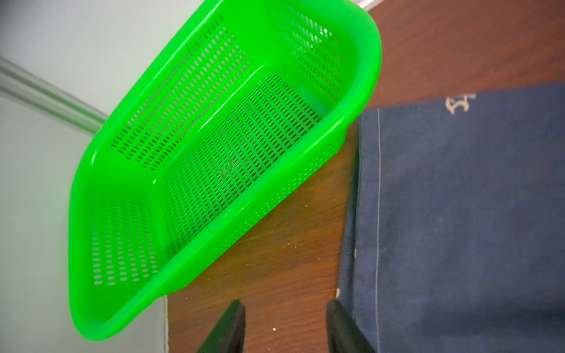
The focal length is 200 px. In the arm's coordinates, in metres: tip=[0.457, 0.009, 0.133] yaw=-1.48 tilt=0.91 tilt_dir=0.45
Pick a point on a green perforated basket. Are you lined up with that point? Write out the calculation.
Green perforated basket: pixel (367, 60)
Where the gripper would land if it went straight down: (331, 276)
Offset right in the picture: about 0.057 m
Offset up in the picture: about 0.127 m
Picture right, in the arm's axes = (cos(yaw), sin(yaw)) = (cos(-1.48), sin(-1.48)) = (0.091, -0.996)
Picture up, in the arm's axes = (-sin(yaw), cos(yaw)) = (0.996, 0.091)
Move = offset right * picture right + offset up * picture up = 0.057 * (0.091, -0.996) + 0.127 * (0.996, 0.091) = (0.132, -0.045) m
New position = tip + move = (0.457, 0.009) + (0.132, -0.045) = (0.589, -0.036) m
Distance to move = sqrt(0.132^2 + (-0.045)^2) = 0.139 m
Lined up (within 0.02 m)? 0.139 >= 0.02, so no
